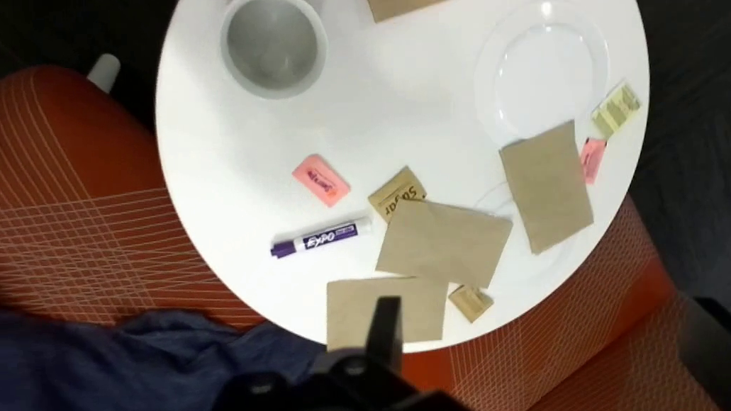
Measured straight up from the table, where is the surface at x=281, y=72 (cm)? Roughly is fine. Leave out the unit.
3
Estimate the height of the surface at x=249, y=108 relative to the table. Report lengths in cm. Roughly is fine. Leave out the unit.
0
